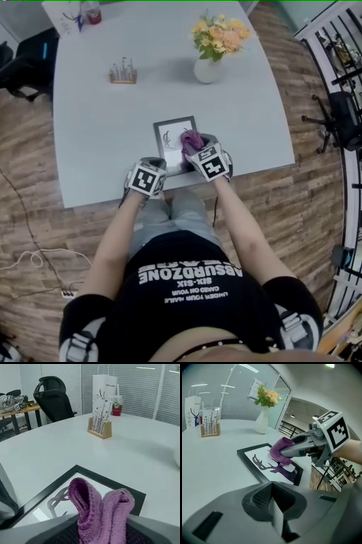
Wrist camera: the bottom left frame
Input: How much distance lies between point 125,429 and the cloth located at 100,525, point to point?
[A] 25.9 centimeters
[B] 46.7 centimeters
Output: B
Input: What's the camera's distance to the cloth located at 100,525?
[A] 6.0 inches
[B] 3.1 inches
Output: B
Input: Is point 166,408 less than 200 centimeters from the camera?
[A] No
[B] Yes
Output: B
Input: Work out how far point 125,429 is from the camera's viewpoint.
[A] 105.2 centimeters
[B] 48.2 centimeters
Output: B
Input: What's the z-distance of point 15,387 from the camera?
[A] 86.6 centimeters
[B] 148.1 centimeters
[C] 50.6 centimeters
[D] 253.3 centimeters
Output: D
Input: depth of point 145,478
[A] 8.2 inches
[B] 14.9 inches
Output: A
